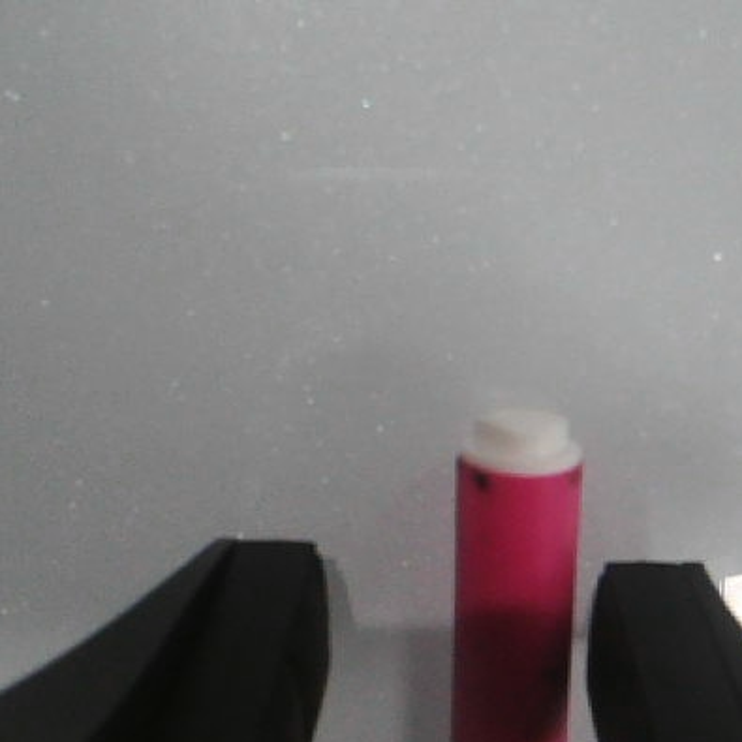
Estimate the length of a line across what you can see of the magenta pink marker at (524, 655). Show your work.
True size ~ 1.5 cm
Edge pixels: (453, 654), (572, 656)
Size in pixels = sqrt((572 - 453)**2 + (656 - 654)**2) = 119 px
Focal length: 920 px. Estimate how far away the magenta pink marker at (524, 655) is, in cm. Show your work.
Depth = focal length * true size / size in pixels = 920 * 1.5 / 119 = 11.6 cm
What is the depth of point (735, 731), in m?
0.084
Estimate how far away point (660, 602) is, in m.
0.105
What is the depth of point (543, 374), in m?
0.119
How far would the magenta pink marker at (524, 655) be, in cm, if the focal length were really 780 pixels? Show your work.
Depth = focal length * true size / size in pixels = 780 * 1.5 / 119 = 9.8 cm
